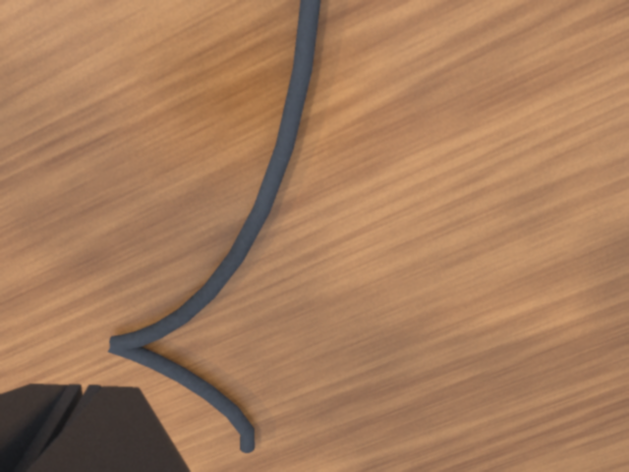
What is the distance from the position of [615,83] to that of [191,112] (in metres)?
0.12

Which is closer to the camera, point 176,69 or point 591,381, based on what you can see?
point 176,69

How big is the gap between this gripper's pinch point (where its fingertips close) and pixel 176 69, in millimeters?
105

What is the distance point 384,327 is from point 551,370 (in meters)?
0.06

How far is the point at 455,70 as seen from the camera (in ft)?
0.55

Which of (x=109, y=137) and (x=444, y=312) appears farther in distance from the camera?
(x=444, y=312)

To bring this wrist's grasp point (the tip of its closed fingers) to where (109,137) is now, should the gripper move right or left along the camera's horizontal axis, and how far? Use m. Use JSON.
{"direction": "left", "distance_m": 0.026}

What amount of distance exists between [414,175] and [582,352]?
8.6cm

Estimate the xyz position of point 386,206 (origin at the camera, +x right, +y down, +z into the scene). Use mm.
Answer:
(22, -9, 182)

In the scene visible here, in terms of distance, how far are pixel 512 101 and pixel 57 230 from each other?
14.1 cm

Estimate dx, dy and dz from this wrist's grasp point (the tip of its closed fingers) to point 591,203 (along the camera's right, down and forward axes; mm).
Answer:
(117, -33, 93)

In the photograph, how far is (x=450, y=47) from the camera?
165 millimetres

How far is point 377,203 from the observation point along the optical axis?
0.18 meters

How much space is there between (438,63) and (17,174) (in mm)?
126

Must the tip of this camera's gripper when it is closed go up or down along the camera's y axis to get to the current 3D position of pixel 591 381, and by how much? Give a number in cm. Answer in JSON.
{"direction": "down", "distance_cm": 2.6}

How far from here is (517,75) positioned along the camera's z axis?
0.17 meters

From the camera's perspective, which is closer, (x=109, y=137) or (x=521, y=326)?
(x=109, y=137)

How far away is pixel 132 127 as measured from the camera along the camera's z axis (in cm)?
17.3

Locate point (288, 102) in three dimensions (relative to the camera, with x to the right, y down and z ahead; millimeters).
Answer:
(-7, -37, 166)

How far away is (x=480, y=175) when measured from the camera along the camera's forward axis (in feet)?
0.58

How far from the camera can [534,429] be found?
214mm

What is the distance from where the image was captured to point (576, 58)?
0.17 metres

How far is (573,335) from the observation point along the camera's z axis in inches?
7.84

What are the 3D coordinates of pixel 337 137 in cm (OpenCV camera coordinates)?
(0.7, -2.9, 17.4)

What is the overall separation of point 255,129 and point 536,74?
0.08 metres
